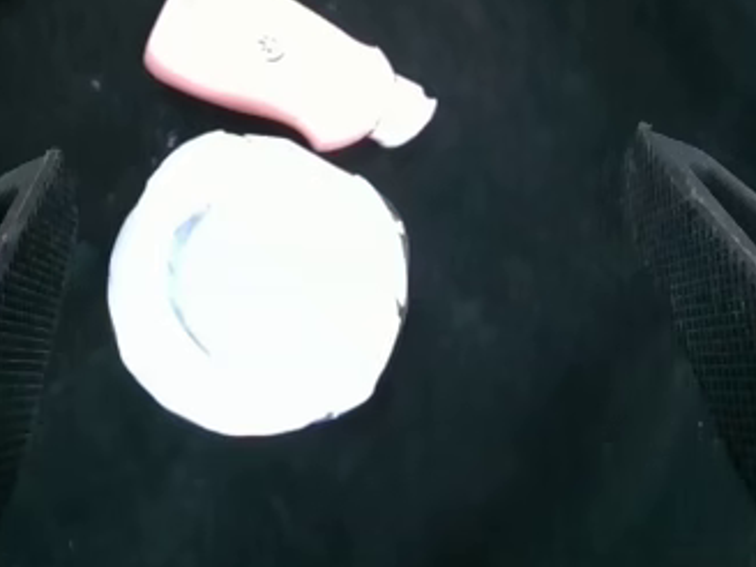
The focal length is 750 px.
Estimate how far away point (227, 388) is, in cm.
23.6
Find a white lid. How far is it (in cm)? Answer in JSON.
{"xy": [406, 114], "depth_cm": 30.2}
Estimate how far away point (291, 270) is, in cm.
25.0
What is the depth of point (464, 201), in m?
0.319
